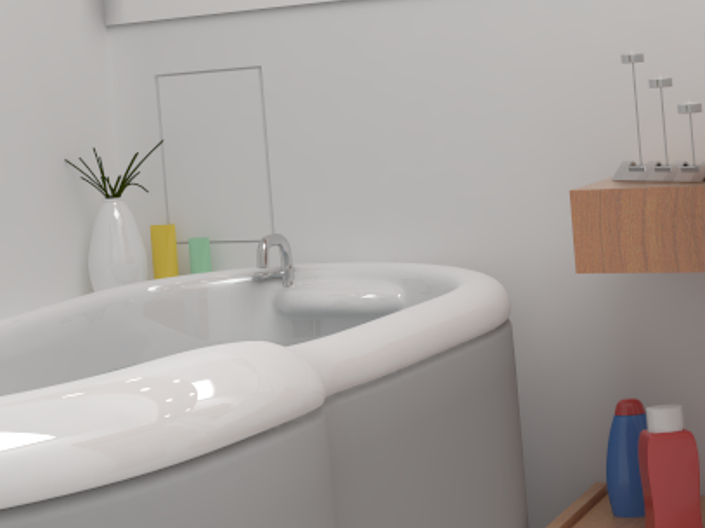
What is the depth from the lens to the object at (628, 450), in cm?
244.9
